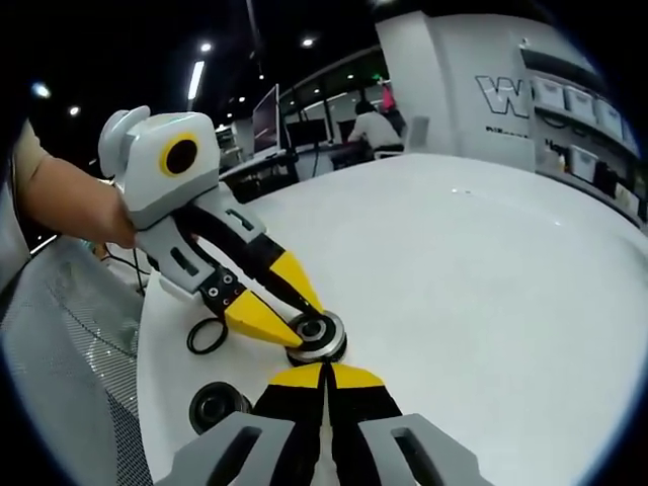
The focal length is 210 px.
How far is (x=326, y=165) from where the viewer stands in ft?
6.296

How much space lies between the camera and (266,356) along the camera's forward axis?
0.141 m

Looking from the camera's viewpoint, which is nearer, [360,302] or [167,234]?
[167,234]

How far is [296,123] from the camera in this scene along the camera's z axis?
2173mm

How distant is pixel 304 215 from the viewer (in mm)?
379

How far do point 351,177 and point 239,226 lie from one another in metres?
0.510

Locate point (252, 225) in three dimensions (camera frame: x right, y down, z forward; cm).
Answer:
(-5.2, -2.3, 14.3)

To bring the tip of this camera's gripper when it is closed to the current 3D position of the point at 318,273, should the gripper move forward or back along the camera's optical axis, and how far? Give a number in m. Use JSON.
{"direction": "forward", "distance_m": 0.093}

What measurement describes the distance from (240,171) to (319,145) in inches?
88.10

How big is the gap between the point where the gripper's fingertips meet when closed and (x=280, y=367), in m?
0.039

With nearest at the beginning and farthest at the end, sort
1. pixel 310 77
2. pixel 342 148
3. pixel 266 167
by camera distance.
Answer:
1. pixel 266 167
2. pixel 342 148
3. pixel 310 77

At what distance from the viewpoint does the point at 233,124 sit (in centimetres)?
368.2

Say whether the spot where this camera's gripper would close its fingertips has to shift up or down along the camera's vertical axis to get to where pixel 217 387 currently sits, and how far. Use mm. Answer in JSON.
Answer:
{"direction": "down", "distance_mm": 19}

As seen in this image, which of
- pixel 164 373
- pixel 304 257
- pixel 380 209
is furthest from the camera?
pixel 380 209

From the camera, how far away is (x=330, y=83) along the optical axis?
2972 millimetres

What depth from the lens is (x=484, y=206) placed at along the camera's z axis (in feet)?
0.963

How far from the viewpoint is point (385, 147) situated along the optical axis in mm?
1834

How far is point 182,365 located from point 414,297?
0.685ft

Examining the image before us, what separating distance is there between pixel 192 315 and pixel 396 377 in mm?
206

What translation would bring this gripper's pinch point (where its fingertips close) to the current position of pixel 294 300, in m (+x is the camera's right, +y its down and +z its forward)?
(-0.026, -0.033, 0.016)

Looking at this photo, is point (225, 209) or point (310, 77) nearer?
point (225, 209)

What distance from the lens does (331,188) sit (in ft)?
1.674

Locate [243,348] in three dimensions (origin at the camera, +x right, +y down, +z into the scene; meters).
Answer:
(-0.066, 0.073, 0.151)

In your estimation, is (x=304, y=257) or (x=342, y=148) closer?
(x=304, y=257)

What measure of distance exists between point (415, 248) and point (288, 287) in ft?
0.509

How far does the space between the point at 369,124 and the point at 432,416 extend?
222.9cm

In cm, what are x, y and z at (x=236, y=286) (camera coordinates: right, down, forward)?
(-5.4, 1.7, 11.9)
